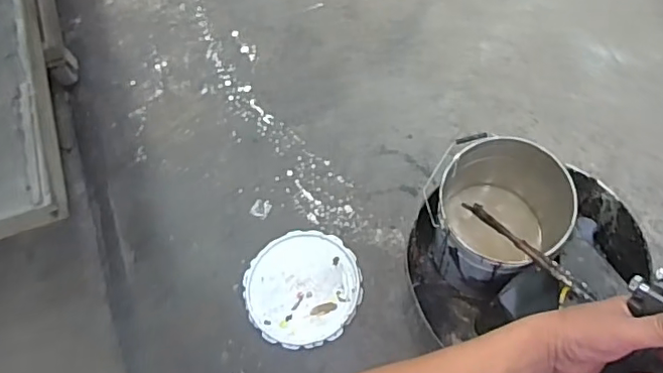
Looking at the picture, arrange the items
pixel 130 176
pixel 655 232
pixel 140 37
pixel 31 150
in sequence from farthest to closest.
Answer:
pixel 140 37 > pixel 130 176 > pixel 655 232 > pixel 31 150

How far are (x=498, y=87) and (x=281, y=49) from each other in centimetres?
70.0

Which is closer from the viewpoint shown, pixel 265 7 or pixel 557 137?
pixel 557 137

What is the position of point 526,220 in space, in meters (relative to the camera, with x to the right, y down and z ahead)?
(0.497, 0.086, 1.412)

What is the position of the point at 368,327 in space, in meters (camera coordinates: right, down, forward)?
(0.100, 0.363, 1.496)

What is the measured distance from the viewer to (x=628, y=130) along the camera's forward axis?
1.662 metres

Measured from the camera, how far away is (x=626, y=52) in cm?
177.4

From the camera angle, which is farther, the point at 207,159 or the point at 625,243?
the point at 207,159

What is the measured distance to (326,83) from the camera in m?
1.783

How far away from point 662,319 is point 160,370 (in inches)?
52.71

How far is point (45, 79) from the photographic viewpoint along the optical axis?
4.716ft

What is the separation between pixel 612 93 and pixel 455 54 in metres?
0.506

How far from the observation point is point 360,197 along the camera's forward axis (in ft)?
5.399

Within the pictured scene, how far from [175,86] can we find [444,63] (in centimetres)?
84.6

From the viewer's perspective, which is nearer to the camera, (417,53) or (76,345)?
(76,345)

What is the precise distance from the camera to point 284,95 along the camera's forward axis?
179.4 cm

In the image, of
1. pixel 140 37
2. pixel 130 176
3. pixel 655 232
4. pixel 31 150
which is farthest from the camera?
pixel 140 37

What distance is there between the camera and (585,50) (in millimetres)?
1738

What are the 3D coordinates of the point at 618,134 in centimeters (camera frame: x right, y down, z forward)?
(87.8, -15.9, 165.8)

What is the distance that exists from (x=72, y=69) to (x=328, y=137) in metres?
0.777

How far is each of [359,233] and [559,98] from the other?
74.4cm

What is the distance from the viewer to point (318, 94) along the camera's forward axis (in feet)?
5.816

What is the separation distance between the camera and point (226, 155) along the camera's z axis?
67.82 inches
